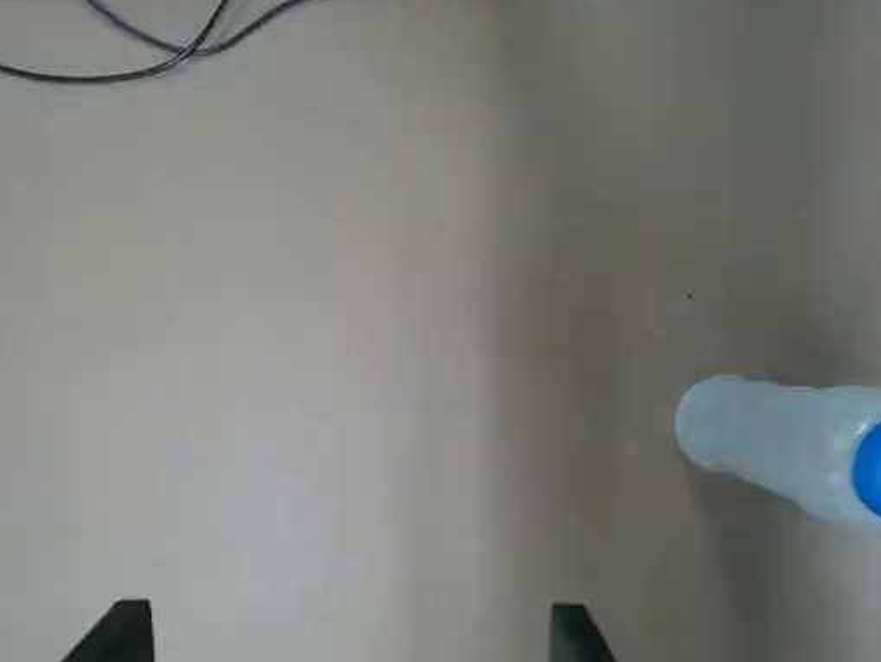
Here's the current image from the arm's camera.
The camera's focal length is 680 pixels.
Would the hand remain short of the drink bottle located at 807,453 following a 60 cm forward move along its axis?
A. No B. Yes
A
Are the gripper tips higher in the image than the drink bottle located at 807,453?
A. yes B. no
B
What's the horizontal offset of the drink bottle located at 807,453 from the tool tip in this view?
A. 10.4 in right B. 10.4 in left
A
